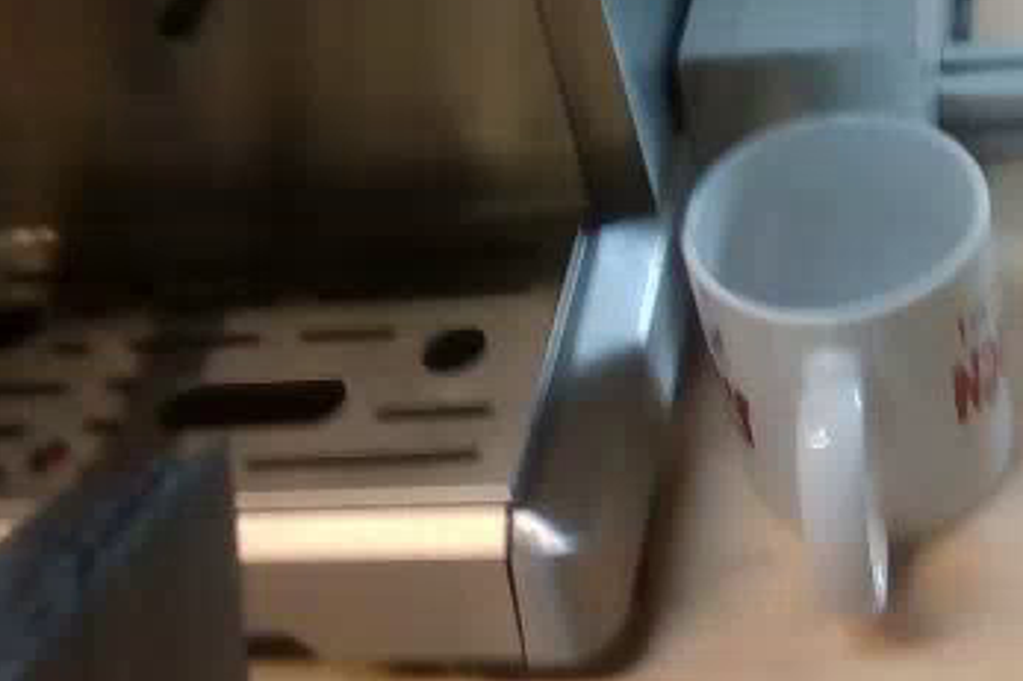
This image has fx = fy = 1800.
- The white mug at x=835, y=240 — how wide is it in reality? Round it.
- 7 cm
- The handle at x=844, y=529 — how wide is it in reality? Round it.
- 2 cm
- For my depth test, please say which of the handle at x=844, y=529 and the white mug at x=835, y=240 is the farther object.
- The white mug
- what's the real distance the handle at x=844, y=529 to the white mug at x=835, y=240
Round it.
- 11 cm
